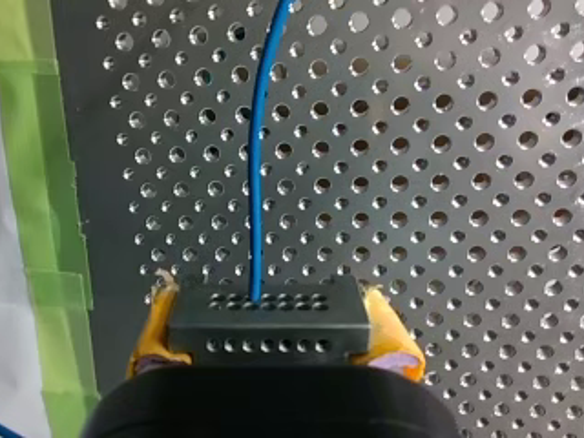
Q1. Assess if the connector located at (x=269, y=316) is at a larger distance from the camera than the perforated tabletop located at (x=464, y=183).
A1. No

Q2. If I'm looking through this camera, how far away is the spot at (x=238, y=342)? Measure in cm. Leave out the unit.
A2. 10.8

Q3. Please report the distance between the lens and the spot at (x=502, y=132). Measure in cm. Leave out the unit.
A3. 27.8

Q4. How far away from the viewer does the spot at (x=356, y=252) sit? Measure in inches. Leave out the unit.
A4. 12.3

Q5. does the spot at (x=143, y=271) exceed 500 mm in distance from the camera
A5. No

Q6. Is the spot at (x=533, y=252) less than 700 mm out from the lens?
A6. Yes

